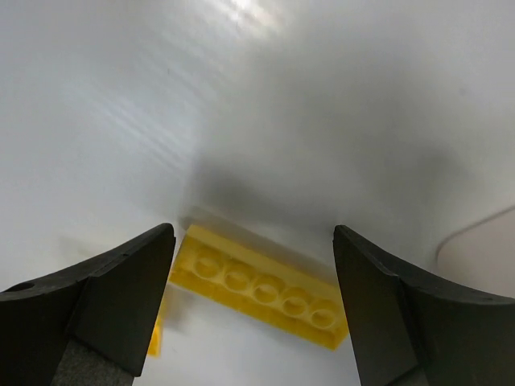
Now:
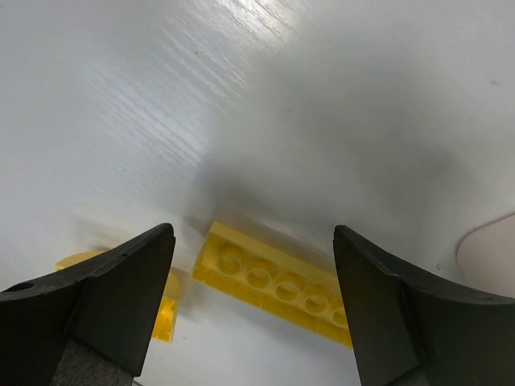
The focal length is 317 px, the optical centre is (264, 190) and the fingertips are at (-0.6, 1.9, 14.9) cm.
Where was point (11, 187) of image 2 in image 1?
out of view
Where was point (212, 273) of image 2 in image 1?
[189, 276]
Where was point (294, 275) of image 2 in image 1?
[272, 277]
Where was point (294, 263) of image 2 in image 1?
[272, 265]
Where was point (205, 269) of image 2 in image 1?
[182, 273]
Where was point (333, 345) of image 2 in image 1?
[313, 347]
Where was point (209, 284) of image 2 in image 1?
[186, 287]
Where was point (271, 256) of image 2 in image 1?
[249, 259]
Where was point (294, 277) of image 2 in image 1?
[272, 279]
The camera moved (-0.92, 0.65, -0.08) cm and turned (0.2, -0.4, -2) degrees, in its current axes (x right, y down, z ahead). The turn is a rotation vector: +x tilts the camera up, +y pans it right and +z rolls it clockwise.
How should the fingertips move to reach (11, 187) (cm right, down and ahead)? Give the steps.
Same point in image 1: out of view, so can't triangulate
Depth by eye ≈ 16.5 cm
Right of the camera ≈ -13.4 cm
Down from the camera ≈ -0.2 cm
From the fingertips = (right, down, depth) - fingertips = (-13.4, -0.2, 16.5) - (-0.6, 1.9, 14.9) = (-12.8, -2.1, 1.6) cm
Would the fingertips close on that exact spot? no
